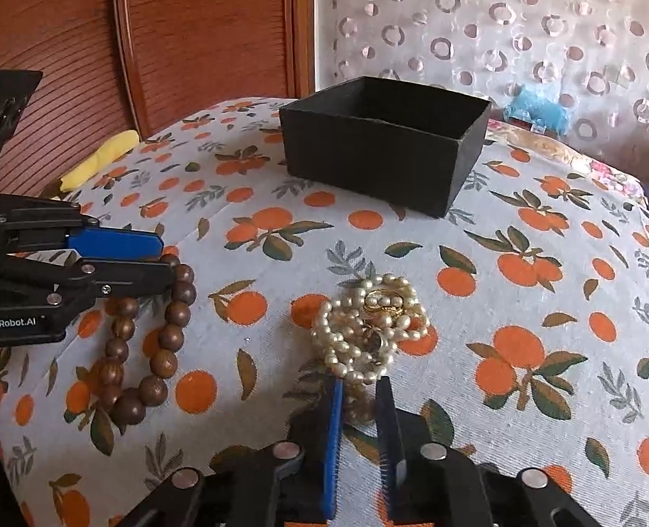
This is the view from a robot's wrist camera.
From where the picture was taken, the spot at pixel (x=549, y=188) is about 236 mm away.
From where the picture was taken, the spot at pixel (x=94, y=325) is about 159 mm away.
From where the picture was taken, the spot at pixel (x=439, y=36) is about 1538 mm away.
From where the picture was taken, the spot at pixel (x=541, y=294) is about 153 mm away.
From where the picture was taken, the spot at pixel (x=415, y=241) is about 187 mm away.
